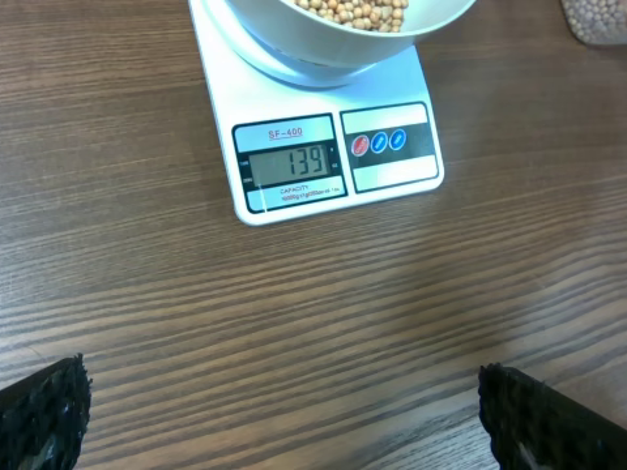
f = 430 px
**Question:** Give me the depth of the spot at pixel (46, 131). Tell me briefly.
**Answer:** 242 mm from the camera.

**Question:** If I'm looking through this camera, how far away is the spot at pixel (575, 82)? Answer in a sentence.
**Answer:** Its depth is about 380 mm.

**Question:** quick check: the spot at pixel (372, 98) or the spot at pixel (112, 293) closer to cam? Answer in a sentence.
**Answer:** The spot at pixel (112, 293) is the nearer one.

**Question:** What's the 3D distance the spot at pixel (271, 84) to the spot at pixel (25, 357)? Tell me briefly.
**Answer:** 211 mm or so.

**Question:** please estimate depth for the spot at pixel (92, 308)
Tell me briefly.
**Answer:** Maybe 235 mm.

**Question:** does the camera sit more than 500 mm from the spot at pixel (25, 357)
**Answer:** no

